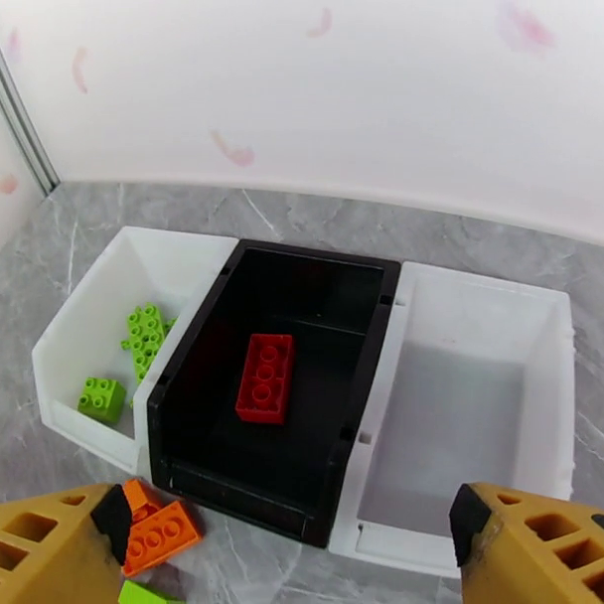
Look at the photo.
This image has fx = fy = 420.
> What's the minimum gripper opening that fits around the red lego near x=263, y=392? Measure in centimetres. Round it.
3 cm
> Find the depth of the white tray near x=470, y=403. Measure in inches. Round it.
11 in
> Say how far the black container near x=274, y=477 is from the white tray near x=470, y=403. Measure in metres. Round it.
0.15 m
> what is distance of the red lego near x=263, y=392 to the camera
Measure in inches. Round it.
11 in
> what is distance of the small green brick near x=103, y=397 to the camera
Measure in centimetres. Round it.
30 cm
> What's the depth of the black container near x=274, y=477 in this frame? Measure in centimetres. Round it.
27 cm
